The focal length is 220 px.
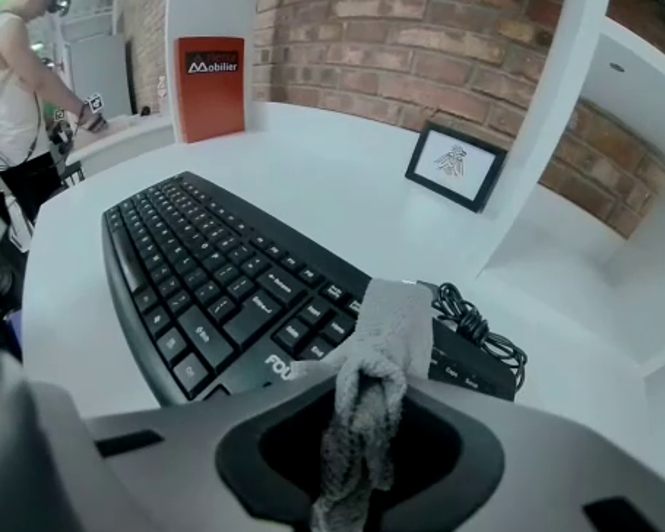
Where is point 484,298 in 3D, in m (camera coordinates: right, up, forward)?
(0.143, -0.032, 0.178)

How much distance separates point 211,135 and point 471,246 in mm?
653

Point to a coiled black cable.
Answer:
(478,325)

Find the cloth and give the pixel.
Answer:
(376, 360)

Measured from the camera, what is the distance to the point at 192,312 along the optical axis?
138mm

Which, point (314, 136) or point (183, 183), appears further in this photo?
point (314, 136)

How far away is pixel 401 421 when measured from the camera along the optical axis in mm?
78

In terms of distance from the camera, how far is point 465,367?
0.373 ft

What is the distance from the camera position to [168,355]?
117 millimetres

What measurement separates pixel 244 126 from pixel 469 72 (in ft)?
1.908

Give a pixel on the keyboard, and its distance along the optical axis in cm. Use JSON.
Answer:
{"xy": [219, 276], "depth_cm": 16.0}

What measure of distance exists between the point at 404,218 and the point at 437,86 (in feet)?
1.072

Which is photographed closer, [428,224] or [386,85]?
[428,224]

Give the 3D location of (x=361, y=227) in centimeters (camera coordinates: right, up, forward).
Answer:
(3.3, 4.5, 25.1)

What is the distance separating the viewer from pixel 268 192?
0.297 meters

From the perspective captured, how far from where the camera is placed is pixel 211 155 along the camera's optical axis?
40.8 cm

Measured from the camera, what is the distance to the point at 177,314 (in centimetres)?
13.8

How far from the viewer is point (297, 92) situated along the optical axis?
1.802ft

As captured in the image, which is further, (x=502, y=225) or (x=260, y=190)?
(x=260, y=190)

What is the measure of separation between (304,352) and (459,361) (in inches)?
3.73
